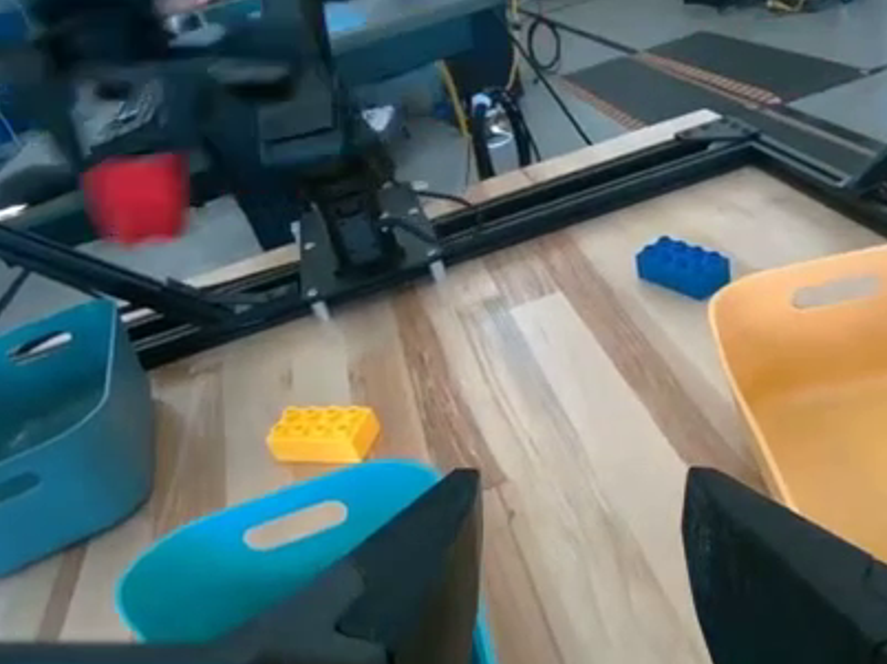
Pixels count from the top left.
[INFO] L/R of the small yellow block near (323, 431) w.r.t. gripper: left
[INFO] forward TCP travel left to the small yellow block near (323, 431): 0.311 meters
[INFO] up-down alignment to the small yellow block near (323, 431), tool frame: down by 0.130 meters
